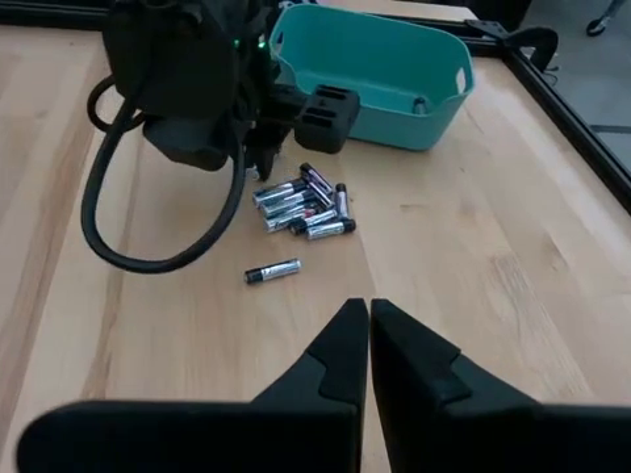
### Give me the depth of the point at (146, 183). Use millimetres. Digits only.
379

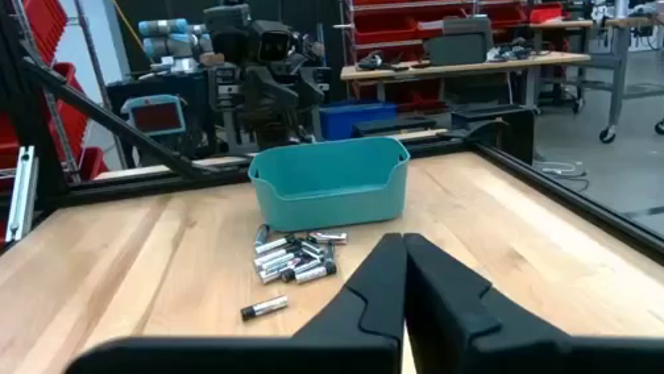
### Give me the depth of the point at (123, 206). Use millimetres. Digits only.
714

